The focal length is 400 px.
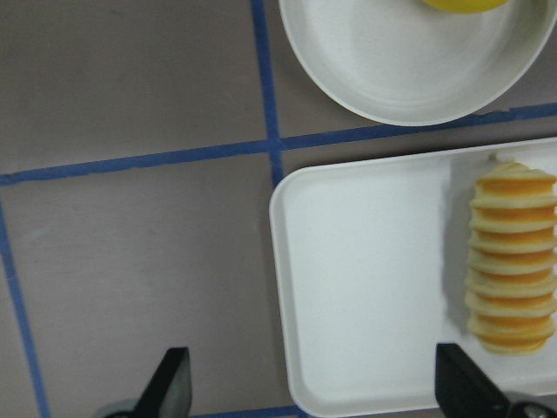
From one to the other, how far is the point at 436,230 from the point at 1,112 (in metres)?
0.366

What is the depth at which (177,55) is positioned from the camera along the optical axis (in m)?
0.313

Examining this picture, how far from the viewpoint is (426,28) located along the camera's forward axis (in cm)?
30.3

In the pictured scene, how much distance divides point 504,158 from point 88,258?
1.158 ft

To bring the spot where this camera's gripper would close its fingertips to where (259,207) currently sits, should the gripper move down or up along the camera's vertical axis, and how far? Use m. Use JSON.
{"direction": "up", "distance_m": 0.059}

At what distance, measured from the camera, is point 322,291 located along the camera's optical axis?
345 mm

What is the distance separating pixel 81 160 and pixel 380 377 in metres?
0.316

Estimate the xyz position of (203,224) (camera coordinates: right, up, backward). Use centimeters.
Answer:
(-6.4, -1.3, -33.8)

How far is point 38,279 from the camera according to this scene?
349 mm

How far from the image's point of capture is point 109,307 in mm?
353

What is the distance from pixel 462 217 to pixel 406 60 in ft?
0.438

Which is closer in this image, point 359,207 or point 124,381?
point 359,207

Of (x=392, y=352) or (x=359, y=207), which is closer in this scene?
(x=359, y=207)

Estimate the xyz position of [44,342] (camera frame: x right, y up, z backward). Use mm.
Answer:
(-210, -119, -360)

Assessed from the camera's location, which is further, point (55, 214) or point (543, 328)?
point (55, 214)

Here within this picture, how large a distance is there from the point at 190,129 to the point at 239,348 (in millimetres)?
194

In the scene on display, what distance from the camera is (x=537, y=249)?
0.287m

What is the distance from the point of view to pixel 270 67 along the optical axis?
0.314m

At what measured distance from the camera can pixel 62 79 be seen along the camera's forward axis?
0.317 meters

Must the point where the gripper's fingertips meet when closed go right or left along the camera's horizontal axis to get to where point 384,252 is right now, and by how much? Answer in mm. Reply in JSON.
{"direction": "right", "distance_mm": 75}

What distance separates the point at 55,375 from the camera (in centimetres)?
36.6

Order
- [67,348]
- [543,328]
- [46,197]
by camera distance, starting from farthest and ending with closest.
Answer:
[67,348] > [46,197] > [543,328]

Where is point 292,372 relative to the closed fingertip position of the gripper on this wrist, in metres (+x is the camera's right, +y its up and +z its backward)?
(-0.001, -0.085, -0.194)

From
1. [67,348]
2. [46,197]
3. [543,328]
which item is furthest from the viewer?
[67,348]

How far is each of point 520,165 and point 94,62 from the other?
335 mm

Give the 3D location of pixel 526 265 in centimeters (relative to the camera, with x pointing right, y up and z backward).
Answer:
(17.6, -4.0, -28.9)

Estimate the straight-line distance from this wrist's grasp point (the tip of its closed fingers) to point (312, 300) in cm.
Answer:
18.9
